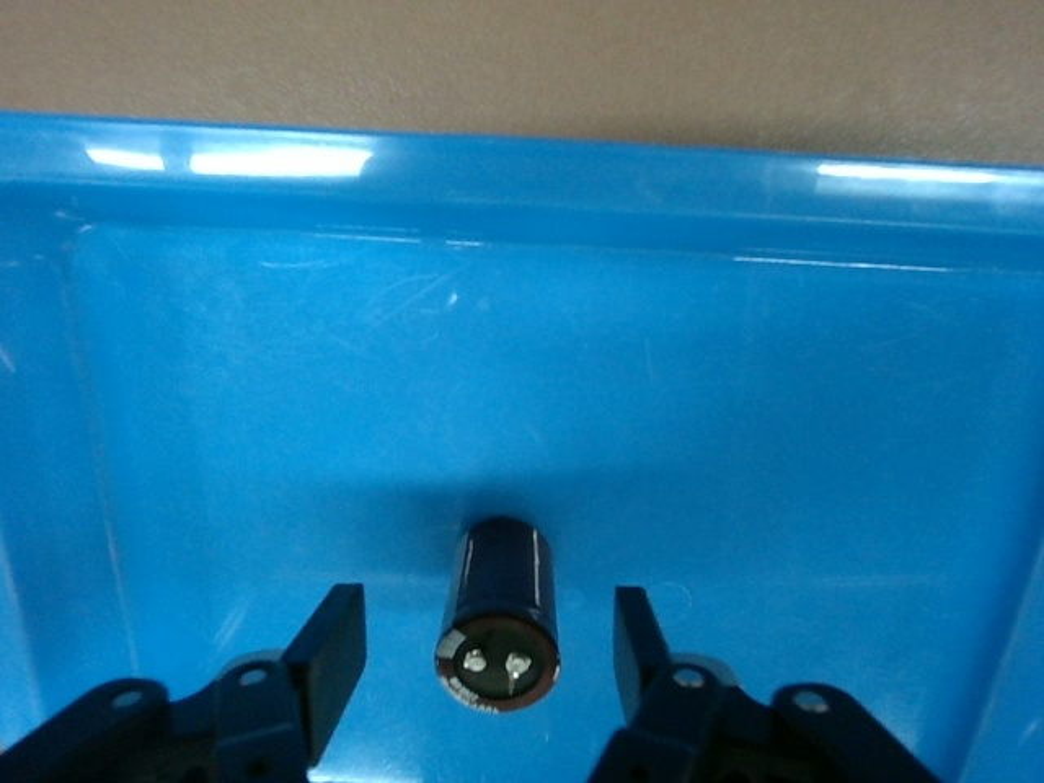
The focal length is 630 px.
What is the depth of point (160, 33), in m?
0.151
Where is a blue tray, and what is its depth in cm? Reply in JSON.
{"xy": [296, 351], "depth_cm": 17.5}
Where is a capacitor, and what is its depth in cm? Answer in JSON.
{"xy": [498, 664], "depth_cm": 15.2}
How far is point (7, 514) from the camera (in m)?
0.164
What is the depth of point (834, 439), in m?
0.184
